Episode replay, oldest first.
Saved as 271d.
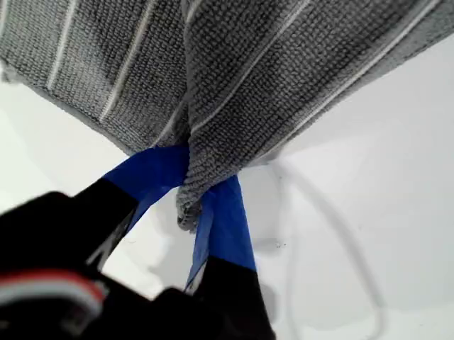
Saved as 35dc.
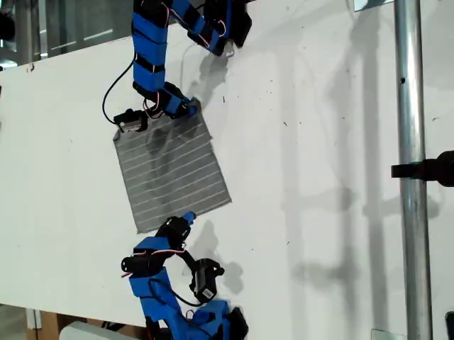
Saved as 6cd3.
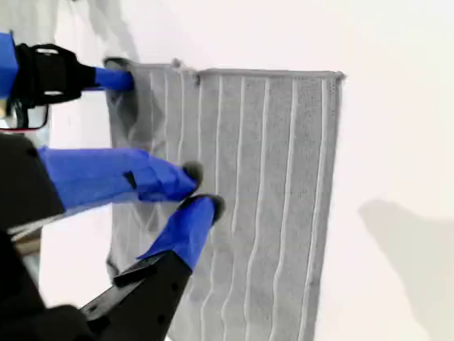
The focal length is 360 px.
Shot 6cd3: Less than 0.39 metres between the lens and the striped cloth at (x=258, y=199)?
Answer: Yes.
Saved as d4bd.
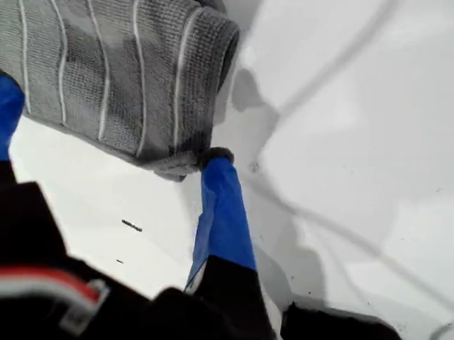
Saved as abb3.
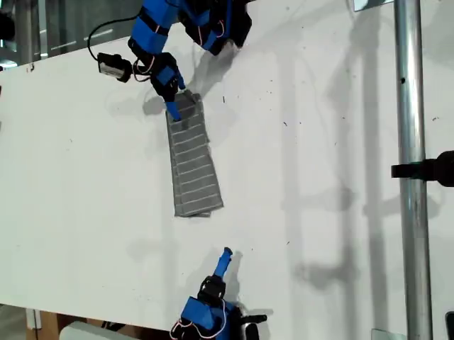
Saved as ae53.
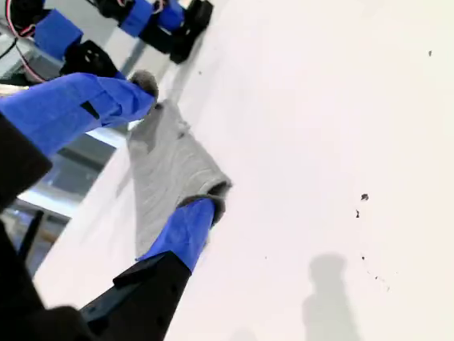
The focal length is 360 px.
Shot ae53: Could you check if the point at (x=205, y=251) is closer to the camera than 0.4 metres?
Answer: Yes.
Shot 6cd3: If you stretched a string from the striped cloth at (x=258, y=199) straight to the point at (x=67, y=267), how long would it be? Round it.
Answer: 0.59 metres.
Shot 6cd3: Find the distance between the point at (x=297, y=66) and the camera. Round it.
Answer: 0.26 metres.
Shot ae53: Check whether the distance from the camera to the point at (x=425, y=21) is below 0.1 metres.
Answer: No.
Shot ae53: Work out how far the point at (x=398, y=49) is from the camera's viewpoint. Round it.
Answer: 0.21 metres.
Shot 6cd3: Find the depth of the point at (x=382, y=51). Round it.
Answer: 0.22 metres.
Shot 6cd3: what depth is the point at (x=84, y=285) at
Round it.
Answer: 0.68 metres.
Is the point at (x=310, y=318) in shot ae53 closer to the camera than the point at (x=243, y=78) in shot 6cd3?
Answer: Yes.
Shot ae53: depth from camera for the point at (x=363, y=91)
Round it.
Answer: 0.22 metres.
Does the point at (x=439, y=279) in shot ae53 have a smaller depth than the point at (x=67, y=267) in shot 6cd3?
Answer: Yes.
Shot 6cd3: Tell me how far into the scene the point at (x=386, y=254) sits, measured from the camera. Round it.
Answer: 0.22 metres.
